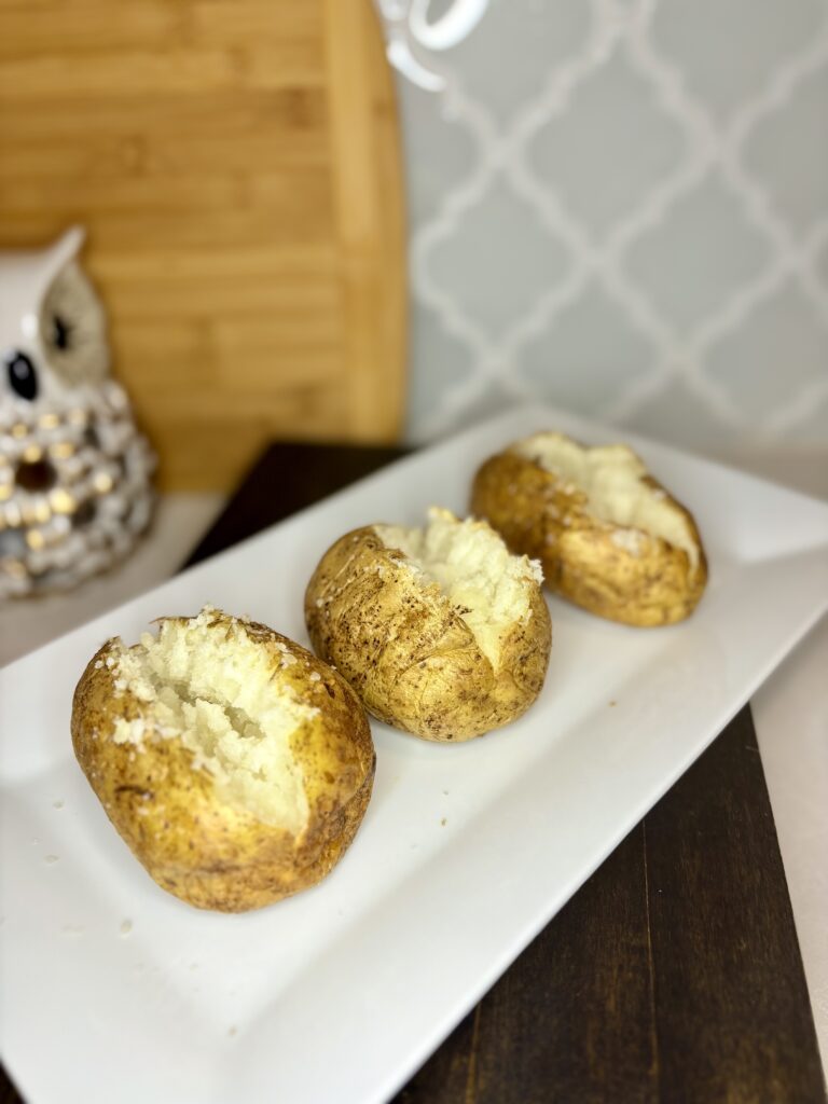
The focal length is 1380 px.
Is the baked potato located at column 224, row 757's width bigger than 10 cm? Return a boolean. false
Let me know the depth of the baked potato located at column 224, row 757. roughly 39.5 cm
